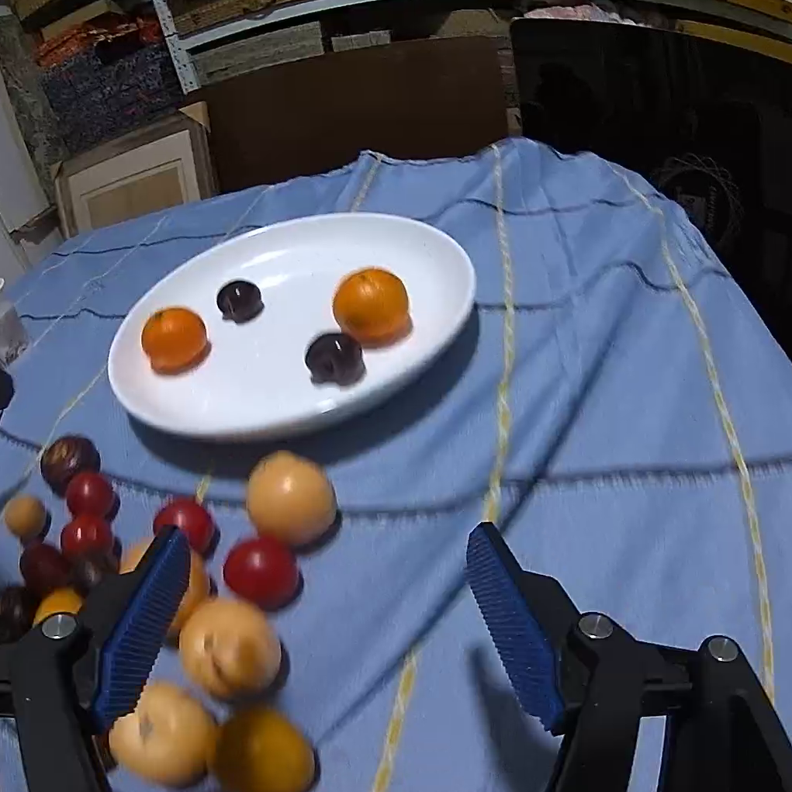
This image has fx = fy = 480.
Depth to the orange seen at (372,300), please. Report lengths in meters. about 0.279 m
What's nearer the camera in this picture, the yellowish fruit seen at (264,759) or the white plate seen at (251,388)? the yellowish fruit
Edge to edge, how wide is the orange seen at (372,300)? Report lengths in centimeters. about 4.6 cm
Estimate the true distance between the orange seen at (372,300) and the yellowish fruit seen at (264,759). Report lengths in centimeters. about 24.1 cm
